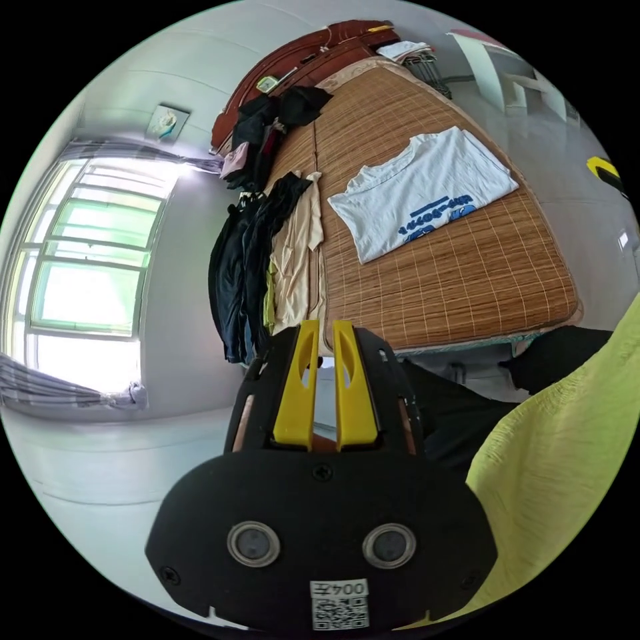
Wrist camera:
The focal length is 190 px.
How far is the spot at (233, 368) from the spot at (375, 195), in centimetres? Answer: 214.1 centimeters.
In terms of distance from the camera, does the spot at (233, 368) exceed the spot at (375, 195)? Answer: Yep.
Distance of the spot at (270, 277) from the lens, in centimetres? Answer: 88.7 centimeters.
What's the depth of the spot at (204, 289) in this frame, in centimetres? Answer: 176.7 centimeters.
